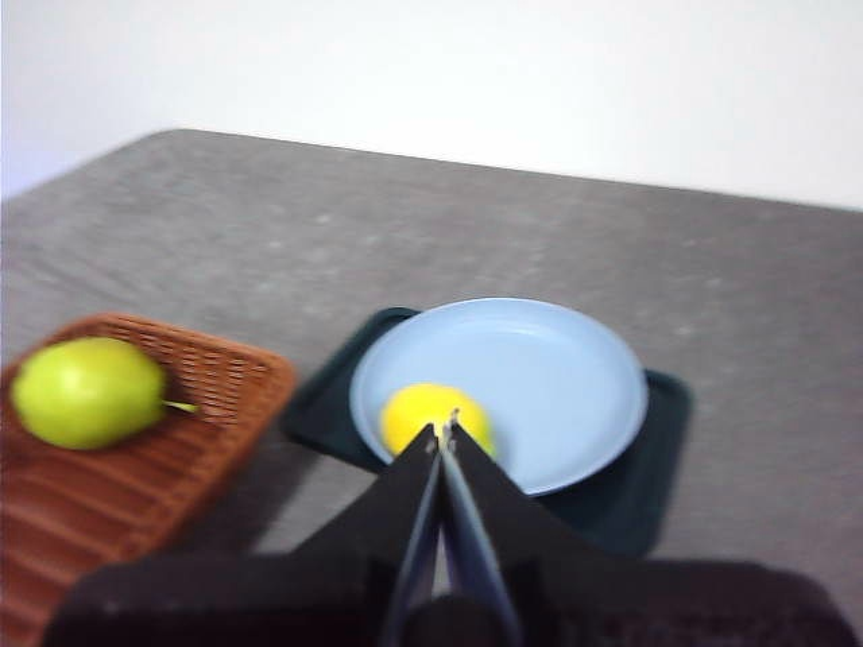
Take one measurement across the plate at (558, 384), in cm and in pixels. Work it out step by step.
Actual size ≈ 20.3 cm
Edge pixels: (362, 358), (641, 421)
Size in pixels = √((641 − 362)² + (421 − 358)²) = 286 px
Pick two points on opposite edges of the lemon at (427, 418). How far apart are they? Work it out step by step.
Actual size ≈ 7.2 cm
Edge pixels: (380, 418), (488, 420)
Size in pixels = √((488 − 380)² + (420 − 418)²) = 108 px
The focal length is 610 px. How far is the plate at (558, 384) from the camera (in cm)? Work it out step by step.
Distance from the camera = focal length × actual size ÷ size in pixels = 610 × 20.3 ÷ 286 = 43.3 cm
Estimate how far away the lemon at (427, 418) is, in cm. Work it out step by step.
Distance from the camera = focal length × actual size ÷ size in pixels = 610 × 7.2 ÷ 108 = 40.7 cm
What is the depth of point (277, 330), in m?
0.54
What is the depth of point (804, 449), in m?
0.40
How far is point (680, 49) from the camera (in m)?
0.64
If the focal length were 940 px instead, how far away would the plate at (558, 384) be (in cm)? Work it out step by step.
Distance from the camera = focal length × actual size ÷ size in pixels = 940 × 20.3 ÷ 286 = 66.7 cm
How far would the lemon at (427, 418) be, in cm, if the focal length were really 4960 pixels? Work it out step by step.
Distance from the camera = focal length × actual size ÷ size in pixels = 4960 × 7.2 ÷ 108 = 330.7 cm
